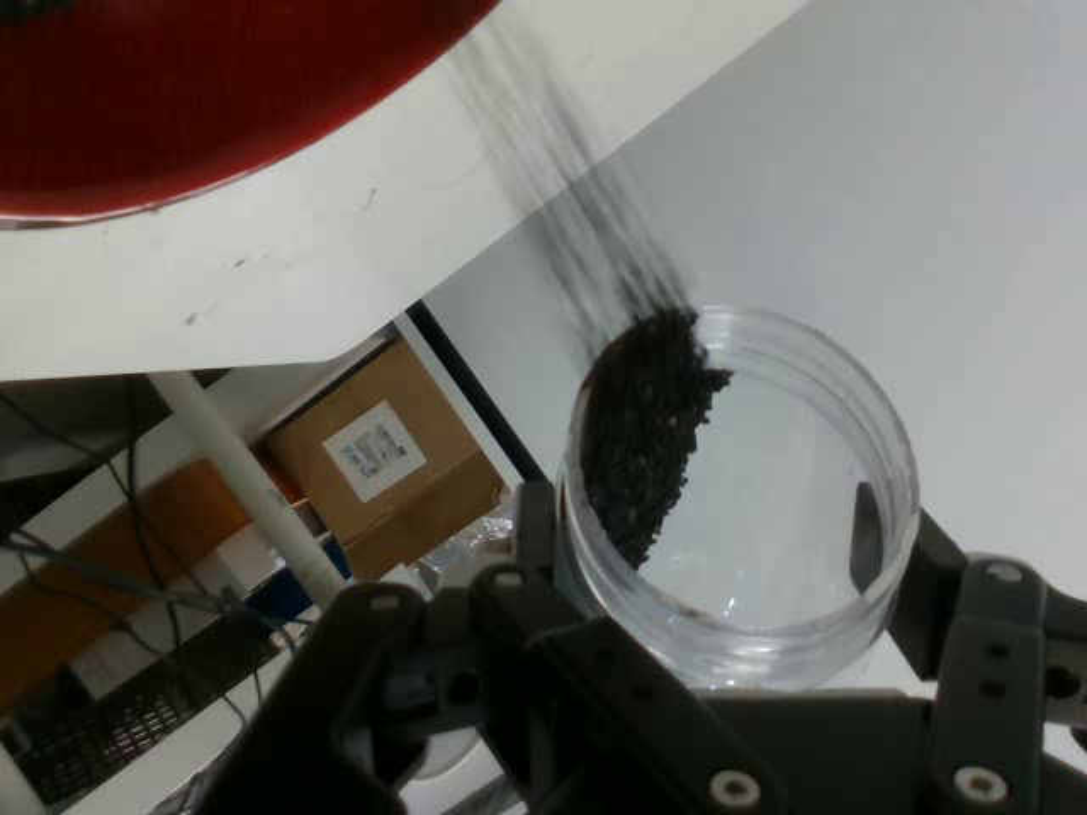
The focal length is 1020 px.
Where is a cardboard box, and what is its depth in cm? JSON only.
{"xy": [386, 462], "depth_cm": 129.6}
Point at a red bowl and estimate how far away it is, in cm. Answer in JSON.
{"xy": [141, 102], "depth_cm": 20.9}
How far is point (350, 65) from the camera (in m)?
0.23
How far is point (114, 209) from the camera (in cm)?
20.3
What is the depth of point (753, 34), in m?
0.68
